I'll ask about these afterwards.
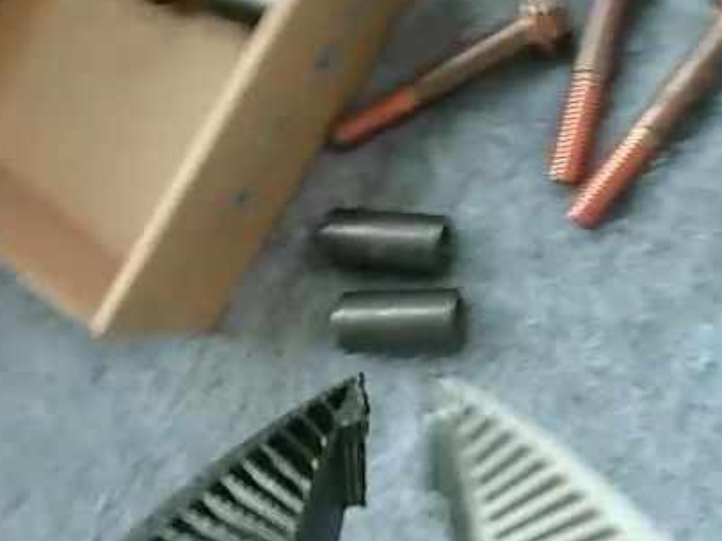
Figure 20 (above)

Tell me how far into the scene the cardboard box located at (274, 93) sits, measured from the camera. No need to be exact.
0.21 m
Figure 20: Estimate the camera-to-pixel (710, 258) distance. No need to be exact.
0.20 m
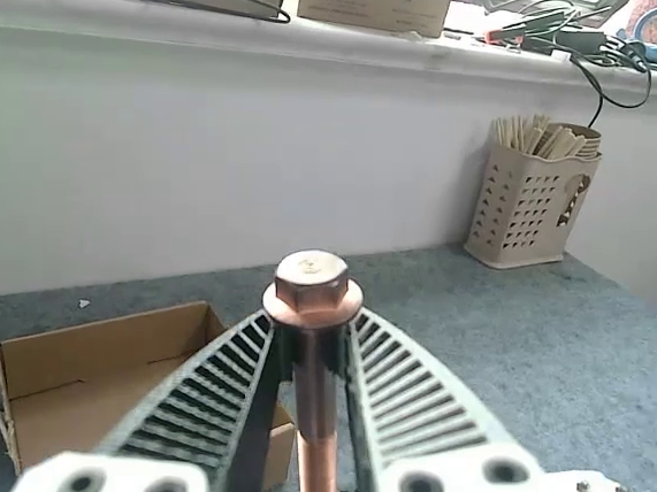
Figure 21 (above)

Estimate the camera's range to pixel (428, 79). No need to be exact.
0.59 m
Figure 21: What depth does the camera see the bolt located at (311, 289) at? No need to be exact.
0.12 m
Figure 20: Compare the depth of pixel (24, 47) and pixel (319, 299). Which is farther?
Pixel (24, 47)
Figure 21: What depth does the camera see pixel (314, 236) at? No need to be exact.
0.62 m
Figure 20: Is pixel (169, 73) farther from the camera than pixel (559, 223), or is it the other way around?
Pixel (169, 73)
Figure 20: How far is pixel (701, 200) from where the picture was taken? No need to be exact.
0.20 m
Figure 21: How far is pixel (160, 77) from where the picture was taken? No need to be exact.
0.45 m
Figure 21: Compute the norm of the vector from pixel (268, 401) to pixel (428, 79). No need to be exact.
0.54 m
